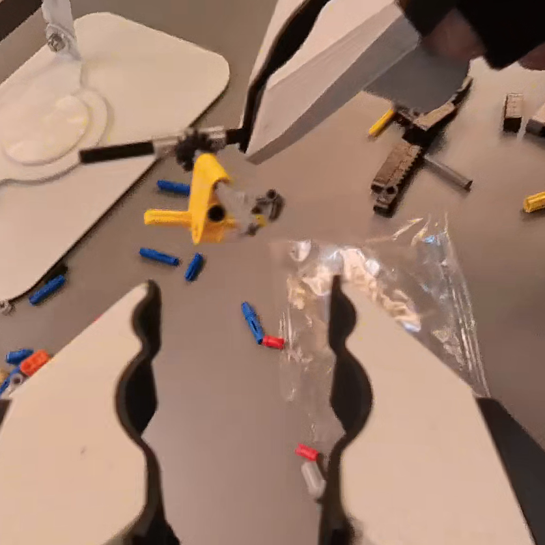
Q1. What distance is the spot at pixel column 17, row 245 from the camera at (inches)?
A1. 12.6 inches

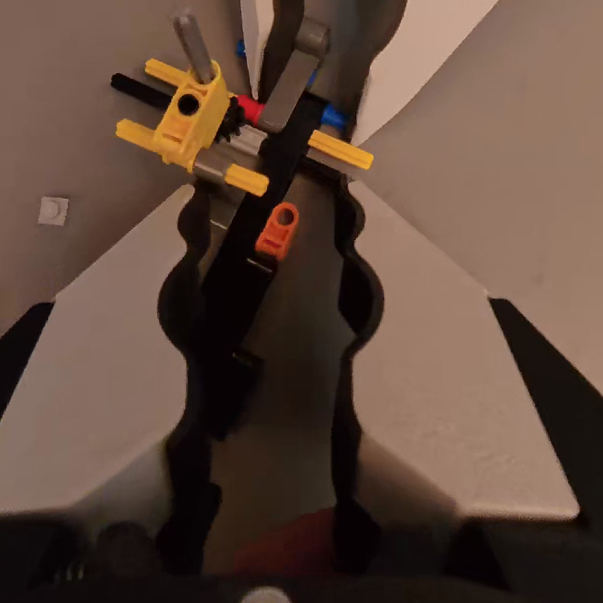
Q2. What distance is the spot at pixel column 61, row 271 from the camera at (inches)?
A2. 6.1 inches

